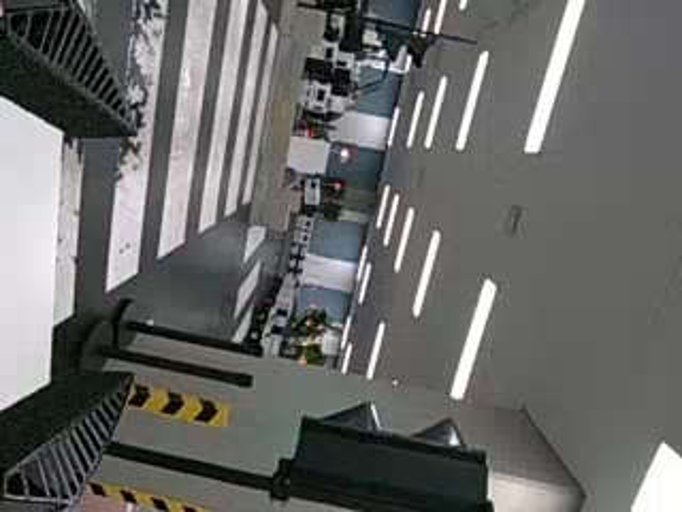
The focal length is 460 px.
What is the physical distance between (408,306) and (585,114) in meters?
4.524

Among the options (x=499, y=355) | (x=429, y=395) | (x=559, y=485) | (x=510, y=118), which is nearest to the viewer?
(x=559, y=485)

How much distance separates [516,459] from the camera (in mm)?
2654

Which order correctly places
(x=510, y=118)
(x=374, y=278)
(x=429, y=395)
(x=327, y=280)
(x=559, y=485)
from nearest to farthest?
1. (x=559, y=485)
2. (x=429, y=395)
3. (x=510, y=118)
4. (x=374, y=278)
5. (x=327, y=280)

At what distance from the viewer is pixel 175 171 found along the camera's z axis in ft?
10.334

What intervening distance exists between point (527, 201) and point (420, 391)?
1836 mm

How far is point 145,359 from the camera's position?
2.350 metres

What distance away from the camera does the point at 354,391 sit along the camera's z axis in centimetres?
300.1

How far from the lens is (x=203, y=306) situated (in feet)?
15.991

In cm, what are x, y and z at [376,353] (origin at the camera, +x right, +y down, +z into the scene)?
(66.4, 189.8, 914.9)

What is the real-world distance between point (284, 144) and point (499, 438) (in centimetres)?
574.2

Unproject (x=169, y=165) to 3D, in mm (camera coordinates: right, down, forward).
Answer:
(-1151, -608, 3000)

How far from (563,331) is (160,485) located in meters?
2.563

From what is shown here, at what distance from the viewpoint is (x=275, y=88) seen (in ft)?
21.333

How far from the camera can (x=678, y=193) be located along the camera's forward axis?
2290 mm

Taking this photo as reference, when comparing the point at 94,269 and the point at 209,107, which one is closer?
the point at 94,269

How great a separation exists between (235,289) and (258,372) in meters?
3.945

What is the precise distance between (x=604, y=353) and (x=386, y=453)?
1.494 m

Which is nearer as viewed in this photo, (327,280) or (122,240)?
(122,240)

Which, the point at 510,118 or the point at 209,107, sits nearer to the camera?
the point at 209,107

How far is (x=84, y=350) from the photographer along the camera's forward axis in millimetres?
2254

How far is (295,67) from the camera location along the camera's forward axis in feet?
22.955

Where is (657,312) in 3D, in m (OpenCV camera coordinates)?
(1.451, 0.261, 2.258)
